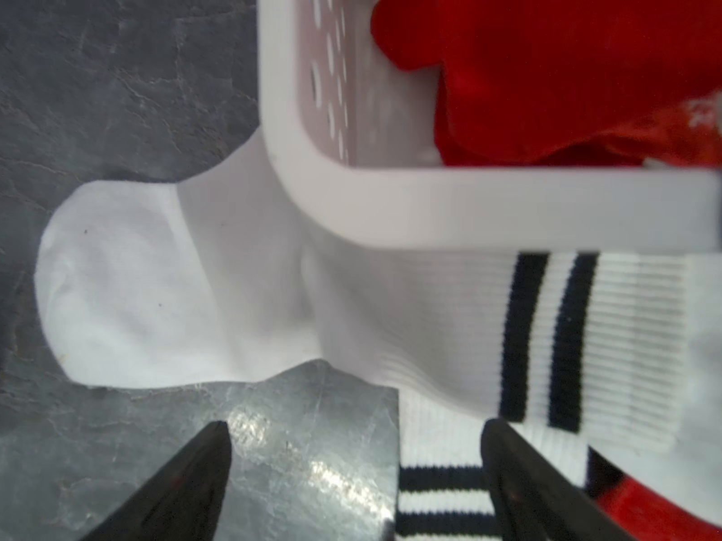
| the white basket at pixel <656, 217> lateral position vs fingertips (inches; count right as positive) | 1.7 |
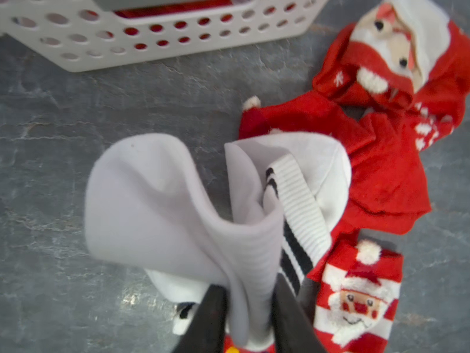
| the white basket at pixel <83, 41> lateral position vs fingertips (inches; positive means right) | -3.8 |
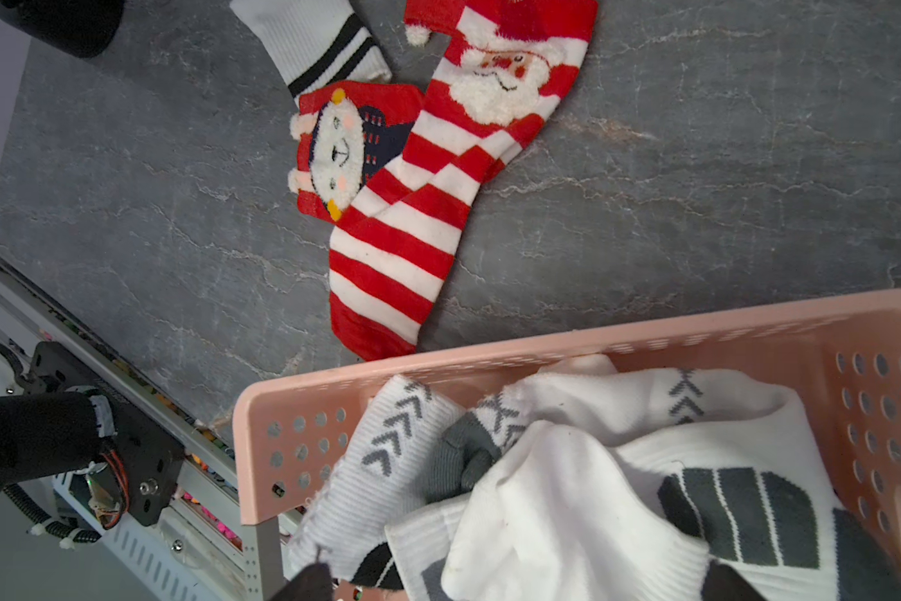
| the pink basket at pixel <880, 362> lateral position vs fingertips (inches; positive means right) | 5.3 |
